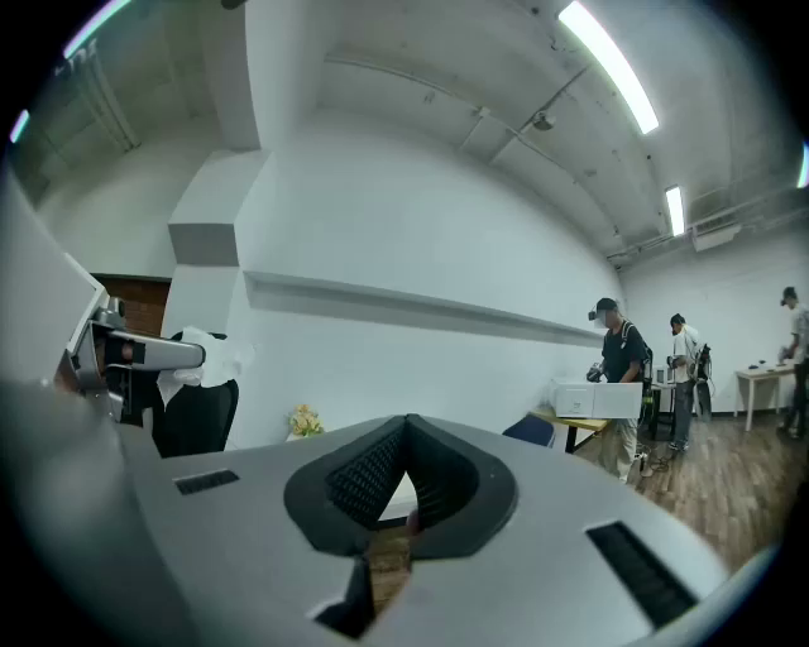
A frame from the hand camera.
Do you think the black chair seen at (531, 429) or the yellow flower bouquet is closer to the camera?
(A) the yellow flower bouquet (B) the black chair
A
